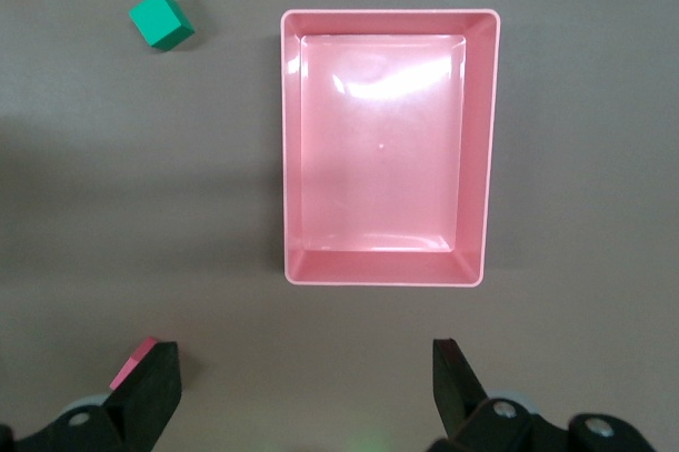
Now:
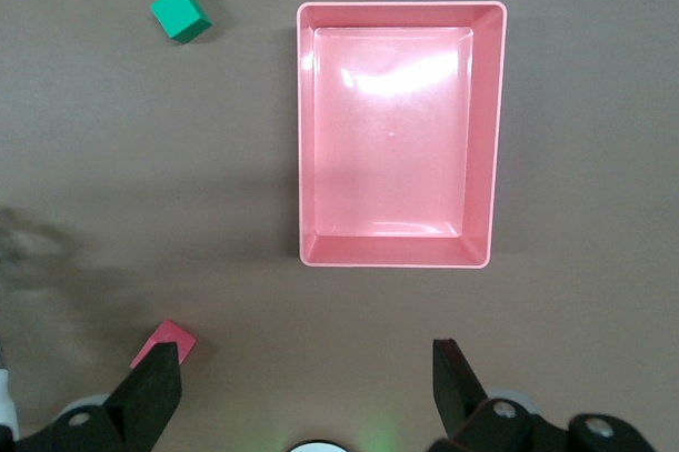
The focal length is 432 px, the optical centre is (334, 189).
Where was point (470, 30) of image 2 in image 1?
[463, 38]
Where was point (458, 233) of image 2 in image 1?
[451, 248]
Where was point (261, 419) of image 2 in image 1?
[247, 440]
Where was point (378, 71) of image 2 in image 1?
[367, 80]
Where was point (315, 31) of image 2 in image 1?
[301, 39]
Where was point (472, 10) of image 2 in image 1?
[465, 18]
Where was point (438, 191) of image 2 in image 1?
[430, 205]
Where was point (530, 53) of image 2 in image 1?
[525, 62]
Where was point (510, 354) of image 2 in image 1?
[505, 373]
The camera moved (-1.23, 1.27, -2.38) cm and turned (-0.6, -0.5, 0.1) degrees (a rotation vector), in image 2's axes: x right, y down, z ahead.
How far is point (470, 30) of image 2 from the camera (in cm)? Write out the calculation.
In image 1: (463, 38)
Lens distortion: small
Without the rotation = (463, 38) rotated by (0.6, 0.5, -0.1) degrees = (467, 32)
Disparity in x = 467 - 470 = -3 px, too small to triangulate
Depth ≈ 58.1 cm
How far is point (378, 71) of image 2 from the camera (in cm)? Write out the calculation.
In image 1: (367, 80)
Lens distortion: small
Without the rotation = (367, 80) rotated by (0.6, 0.5, -0.1) degrees = (371, 75)
Disparity in x = 371 - 378 = -7 px, too small to triangulate
Depth ≈ 59.9 cm
